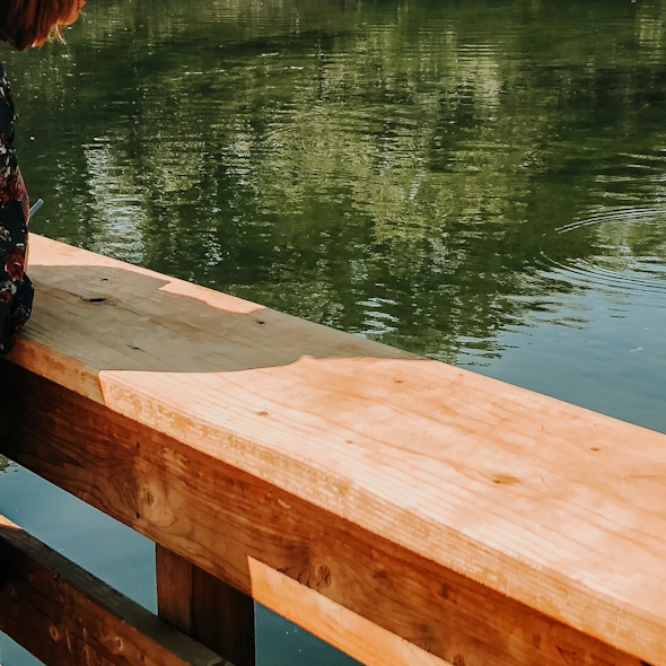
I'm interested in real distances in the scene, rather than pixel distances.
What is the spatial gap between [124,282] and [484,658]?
843 mm

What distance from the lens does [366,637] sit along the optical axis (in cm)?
121

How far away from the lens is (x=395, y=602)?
43.8 inches

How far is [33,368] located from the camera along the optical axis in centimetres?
151

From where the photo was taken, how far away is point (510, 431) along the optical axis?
116 centimetres

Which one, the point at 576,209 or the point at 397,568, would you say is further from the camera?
the point at 576,209

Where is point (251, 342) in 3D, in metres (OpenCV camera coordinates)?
(-0.09, 0.01, 1.47)

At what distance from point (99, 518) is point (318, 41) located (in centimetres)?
1248

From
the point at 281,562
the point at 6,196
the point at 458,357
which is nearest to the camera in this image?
the point at 281,562

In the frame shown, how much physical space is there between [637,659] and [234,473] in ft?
1.54

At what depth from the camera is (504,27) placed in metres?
17.7

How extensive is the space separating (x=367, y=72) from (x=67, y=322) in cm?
1228

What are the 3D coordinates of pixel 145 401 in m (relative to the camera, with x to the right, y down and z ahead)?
(-0.18, 0.07, 1.32)

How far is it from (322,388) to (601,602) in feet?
1.52

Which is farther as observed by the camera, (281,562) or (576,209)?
(576,209)

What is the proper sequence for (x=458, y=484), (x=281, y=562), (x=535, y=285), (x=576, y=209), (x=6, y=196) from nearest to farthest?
(x=458, y=484), (x=281, y=562), (x=6, y=196), (x=535, y=285), (x=576, y=209)

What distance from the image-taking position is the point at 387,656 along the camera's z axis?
119 cm

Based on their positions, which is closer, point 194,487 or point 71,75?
point 194,487

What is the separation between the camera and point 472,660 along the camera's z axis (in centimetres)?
106

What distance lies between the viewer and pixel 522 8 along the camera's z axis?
20.5 m

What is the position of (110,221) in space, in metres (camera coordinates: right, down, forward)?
(-1.32, -0.66, 7.85)

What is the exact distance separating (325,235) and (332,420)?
6391 millimetres

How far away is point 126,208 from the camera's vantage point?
26.6 feet
